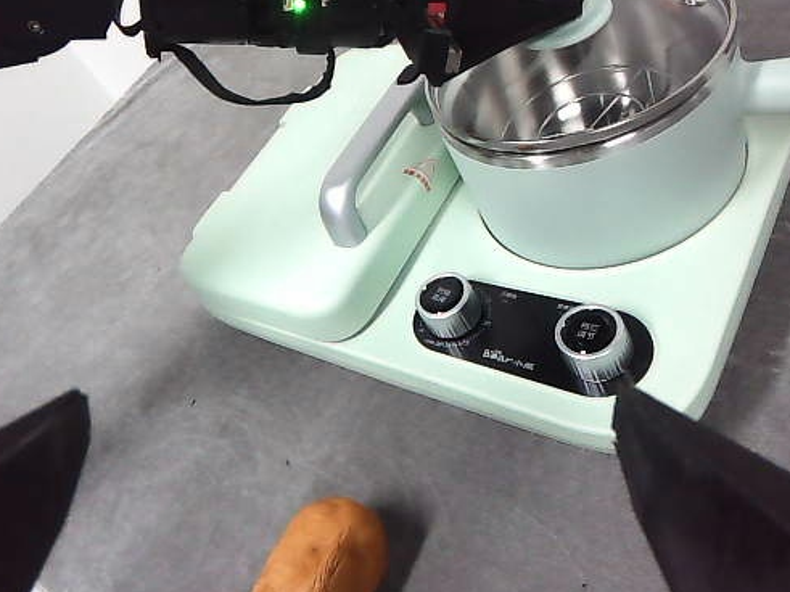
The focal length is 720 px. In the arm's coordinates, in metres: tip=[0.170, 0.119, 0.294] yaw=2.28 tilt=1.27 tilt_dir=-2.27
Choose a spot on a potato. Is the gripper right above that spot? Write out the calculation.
Potato: pixel (319, 565)
Spot straight below the gripper: below the picture
Gap right in the picture: about -0.133 m
Gap up in the picture: about 0.096 m
Picture right, in the arm's axes = (cos(yaw), sin(yaw)) = (cos(2.28), sin(2.28)) = (-0.651, 0.759)
Picture up, in the arm's axes = (-sin(yaw), cos(yaw)) = (-0.759, -0.651)
Move = gap right * picture right + gap up * picture up = -0.133 * (-0.651, 0.759) + 0.096 * (-0.759, -0.651) = (0.014, -0.163) m
Target = tip + move = (0.170, 0.119) + (0.014, -0.163) = (0.184, -0.044) m
Distance to move = sqrt(0.014^2 + (-0.163)^2) = 0.164 m
Lined up (within 0.02 m)? 0.164 >= 0.02, so no
